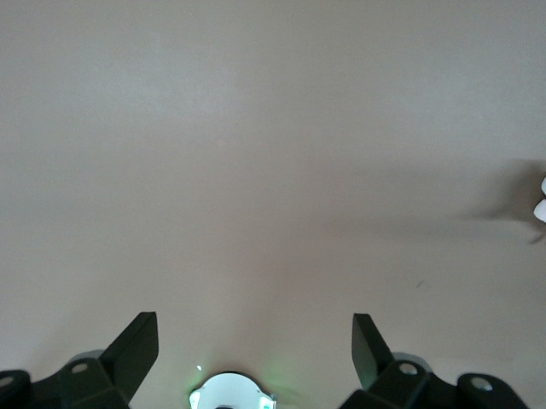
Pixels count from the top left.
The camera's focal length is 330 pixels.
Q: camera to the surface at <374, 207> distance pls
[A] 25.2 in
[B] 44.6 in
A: [A]
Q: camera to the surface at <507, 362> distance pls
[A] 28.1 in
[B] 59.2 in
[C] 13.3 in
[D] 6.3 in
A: [A]
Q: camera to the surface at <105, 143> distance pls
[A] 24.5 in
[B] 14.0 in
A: [A]
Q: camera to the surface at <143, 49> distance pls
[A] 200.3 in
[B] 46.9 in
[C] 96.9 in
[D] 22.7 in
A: [D]
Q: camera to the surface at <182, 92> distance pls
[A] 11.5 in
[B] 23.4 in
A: [B]
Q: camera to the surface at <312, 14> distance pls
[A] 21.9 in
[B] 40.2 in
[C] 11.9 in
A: [A]
